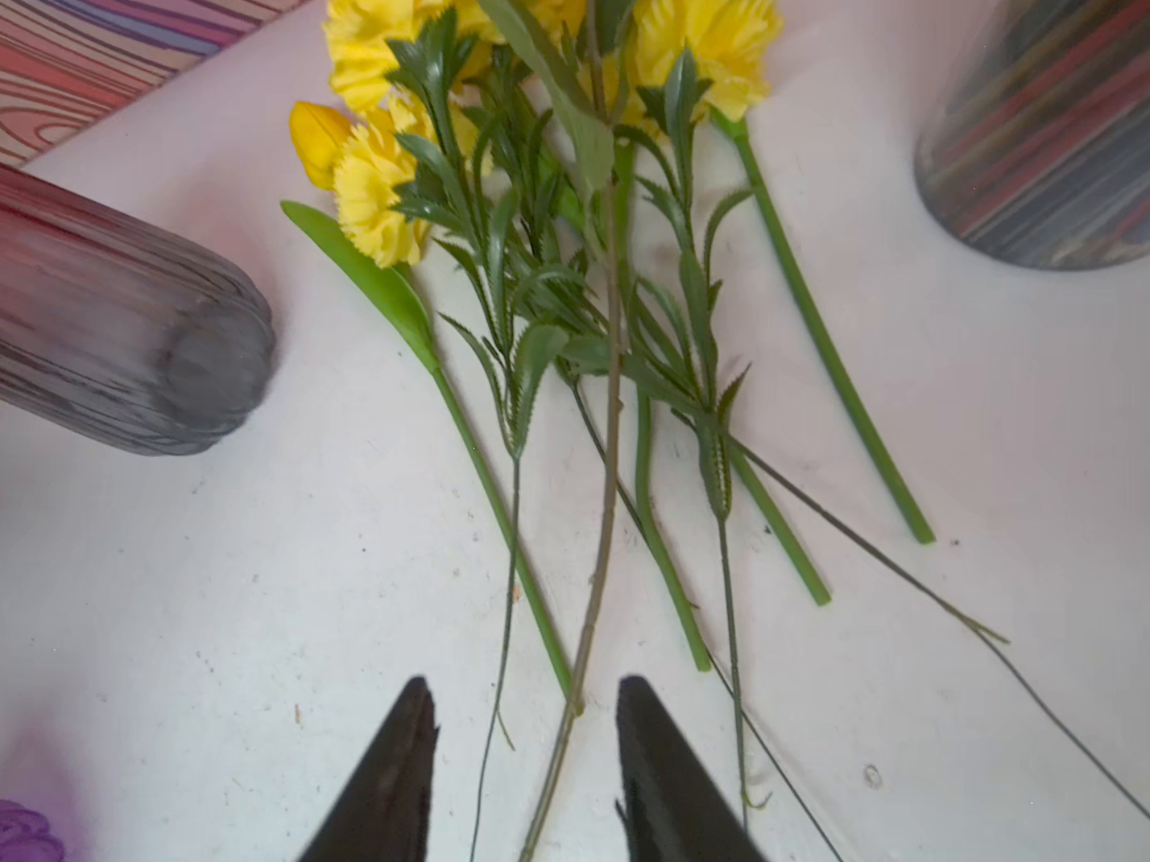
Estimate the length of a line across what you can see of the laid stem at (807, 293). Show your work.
Real span ≈ 16.8 cm
Opposite edges: (729, 122), (921, 543)
Span in the image = √((921 - 729)² + (543 - 122)²) = 463 px
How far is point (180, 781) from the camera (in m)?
0.248
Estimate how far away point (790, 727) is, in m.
0.177
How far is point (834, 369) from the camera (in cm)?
19.6
